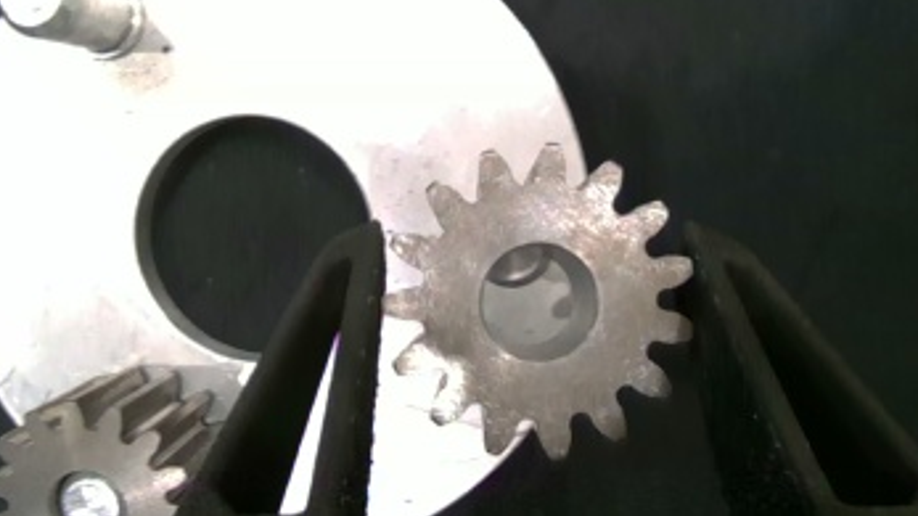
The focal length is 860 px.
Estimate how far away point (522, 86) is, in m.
0.164
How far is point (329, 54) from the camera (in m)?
0.168
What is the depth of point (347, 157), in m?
0.171
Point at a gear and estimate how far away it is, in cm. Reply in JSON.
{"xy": [541, 234], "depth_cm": 11.0}
